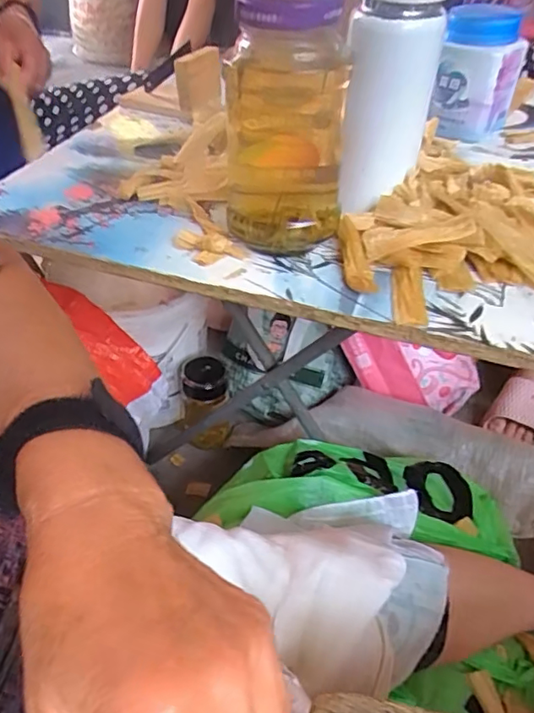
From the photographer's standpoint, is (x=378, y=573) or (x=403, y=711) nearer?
(x=403, y=711)

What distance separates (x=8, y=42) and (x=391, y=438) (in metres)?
0.74

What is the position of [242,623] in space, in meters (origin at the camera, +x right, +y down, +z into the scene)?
(-0.008, 0.090, 0.181)

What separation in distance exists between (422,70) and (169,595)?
1.606 feet

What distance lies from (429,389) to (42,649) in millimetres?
830

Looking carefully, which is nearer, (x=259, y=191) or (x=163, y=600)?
(x=163, y=600)

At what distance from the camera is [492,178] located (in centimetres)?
55.7

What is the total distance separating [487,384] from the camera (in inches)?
41.81

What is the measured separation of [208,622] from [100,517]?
57 mm

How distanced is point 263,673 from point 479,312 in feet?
1.07

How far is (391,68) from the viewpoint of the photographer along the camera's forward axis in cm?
51.1

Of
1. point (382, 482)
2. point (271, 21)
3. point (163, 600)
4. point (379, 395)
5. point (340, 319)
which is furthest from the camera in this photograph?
point (379, 395)

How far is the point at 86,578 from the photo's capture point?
0.18 m

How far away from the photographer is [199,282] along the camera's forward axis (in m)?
0.46

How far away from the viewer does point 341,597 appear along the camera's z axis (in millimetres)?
430

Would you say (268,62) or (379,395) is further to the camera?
(379,395)

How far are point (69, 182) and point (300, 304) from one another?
12.00 inches

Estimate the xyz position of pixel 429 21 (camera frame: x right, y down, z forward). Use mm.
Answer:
(119, -244, 439)

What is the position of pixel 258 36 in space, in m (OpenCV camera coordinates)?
(-0.007, -0.205, 0.379)

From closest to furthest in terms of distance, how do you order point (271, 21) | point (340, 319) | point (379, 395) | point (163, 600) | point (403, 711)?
point (163, 600) < point (403, 711) < point (271, 21) < point (340, 319) < point (379, 395)

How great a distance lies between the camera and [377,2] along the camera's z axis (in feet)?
1.40

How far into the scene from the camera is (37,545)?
0.19 m

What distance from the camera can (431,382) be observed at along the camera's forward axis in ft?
3.02
